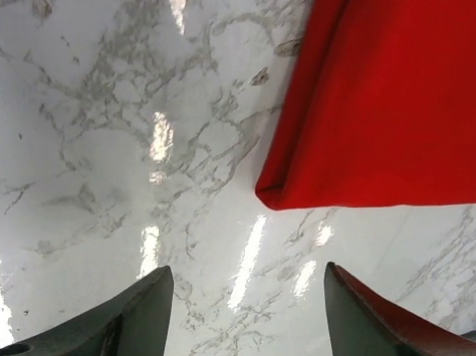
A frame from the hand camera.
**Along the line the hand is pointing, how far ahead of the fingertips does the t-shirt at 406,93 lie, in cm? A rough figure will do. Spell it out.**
seven centimetres

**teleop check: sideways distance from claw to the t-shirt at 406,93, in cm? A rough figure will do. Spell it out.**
right seven centimetres

